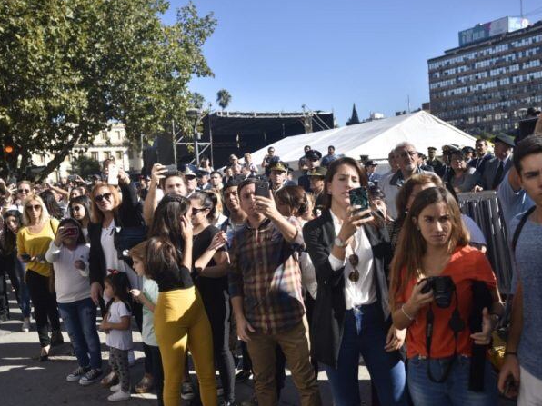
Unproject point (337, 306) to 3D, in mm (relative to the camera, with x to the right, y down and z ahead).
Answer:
(383, 597, 2899)

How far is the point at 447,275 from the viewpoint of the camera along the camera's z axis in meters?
2.33

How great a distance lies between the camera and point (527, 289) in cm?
213

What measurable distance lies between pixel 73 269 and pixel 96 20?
1498cm

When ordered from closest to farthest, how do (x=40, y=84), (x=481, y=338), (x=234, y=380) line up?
1. (x=481, y=338)
2. (x=234, y=380)
3. (x=40, y=84)

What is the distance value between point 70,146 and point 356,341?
1786 centimetres

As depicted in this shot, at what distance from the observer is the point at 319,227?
3.00 meters

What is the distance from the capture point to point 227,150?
4686cm

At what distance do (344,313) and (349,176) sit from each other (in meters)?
0.81

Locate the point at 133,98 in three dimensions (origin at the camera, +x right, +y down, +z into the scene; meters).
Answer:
(-5.11, -3.88, 18.27)

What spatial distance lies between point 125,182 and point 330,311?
9.05 feet

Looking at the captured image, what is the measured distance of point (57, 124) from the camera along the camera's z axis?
55.3 ft

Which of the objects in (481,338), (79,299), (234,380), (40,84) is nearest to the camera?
(481,338)

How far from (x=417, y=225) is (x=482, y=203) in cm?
240

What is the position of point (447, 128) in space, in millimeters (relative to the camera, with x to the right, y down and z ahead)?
(4990, -2109, 14428)

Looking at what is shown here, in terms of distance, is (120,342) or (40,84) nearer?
(120,342)

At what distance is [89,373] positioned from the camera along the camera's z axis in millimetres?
5040

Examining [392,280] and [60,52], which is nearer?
[392,280]

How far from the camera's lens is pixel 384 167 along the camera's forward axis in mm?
13644

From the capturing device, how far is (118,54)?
18.1 metres

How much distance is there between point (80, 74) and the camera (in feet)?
53.7

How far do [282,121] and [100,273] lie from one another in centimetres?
3427

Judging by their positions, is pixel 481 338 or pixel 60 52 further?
pixel 60 52
